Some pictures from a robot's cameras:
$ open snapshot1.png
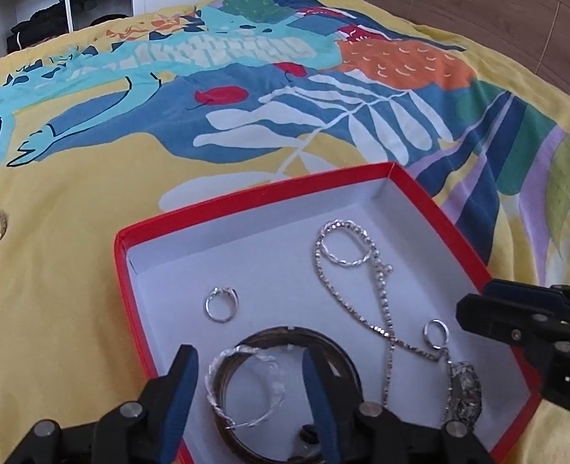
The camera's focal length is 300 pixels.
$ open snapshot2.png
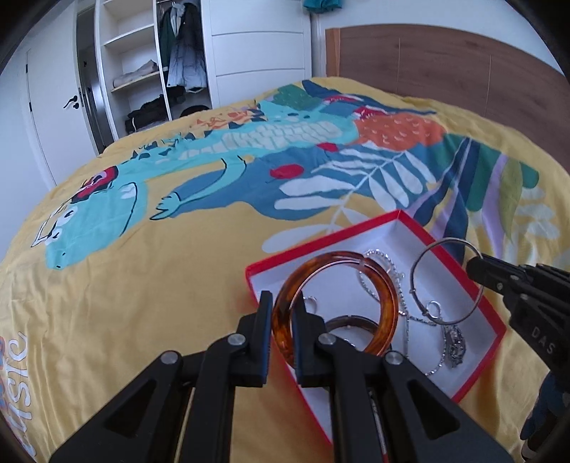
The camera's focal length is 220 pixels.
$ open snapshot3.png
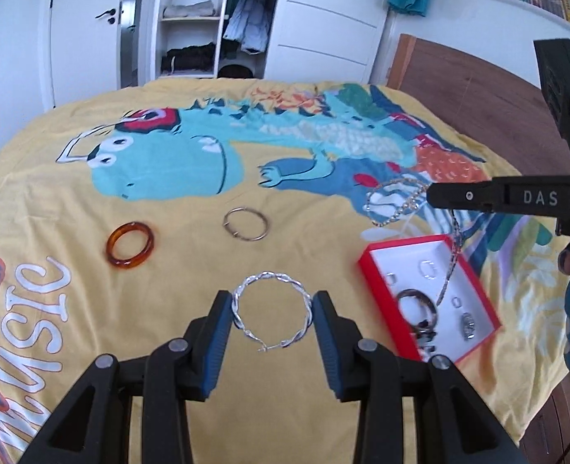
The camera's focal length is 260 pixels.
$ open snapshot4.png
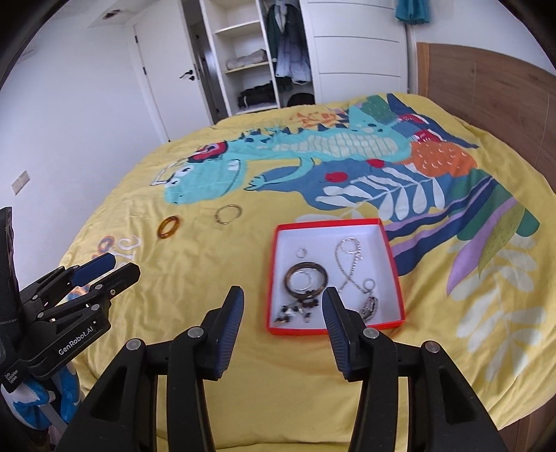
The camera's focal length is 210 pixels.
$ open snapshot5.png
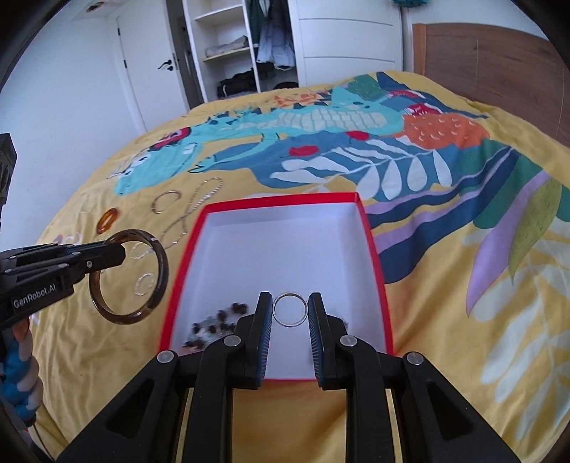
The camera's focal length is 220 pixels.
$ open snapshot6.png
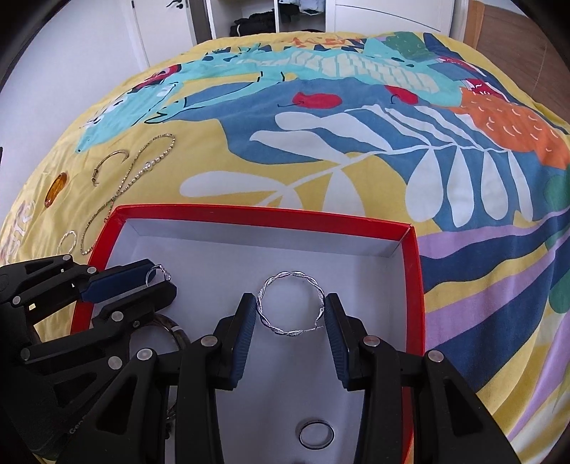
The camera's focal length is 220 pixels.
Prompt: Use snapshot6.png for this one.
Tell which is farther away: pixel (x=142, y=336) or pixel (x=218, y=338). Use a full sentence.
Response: Of pixel (x=142, y=336) and pixel (x=218, y=338), the one with the larger depth is pixel (x=142, y=336).

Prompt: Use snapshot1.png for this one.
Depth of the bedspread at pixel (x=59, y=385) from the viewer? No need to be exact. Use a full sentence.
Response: The bedspread at pixel (x=59, y=385) appears at a camera distance of 5 inches.

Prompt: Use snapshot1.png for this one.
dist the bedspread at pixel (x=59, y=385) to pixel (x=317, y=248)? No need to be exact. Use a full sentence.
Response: A straight line from the bedspread at pixel (x=59, y=385) to pixel (x=317, y=248) would be 7 inches long.

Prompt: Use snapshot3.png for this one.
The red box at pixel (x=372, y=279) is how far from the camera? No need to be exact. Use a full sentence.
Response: The camera's distance to the red box at pixel (x=372, y=279) comes out to 13 inches.

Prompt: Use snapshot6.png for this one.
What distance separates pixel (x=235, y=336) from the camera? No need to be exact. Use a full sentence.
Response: Pixel (x=235, y=336) sits 3 inches from the camera.

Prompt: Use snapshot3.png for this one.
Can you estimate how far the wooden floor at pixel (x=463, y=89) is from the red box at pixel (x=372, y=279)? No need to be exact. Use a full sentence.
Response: In the real scene, the red box at pixel (x=372, y=279) and the wooden floor at pixel (x=463, y=89) are separated by 45 inches, point to point.

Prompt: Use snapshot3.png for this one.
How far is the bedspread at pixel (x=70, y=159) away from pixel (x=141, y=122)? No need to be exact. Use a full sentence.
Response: The distance separating the bedspread at pixel (x=70, y=159) and pixel (x=141, y=122) is roughly 9 inches.

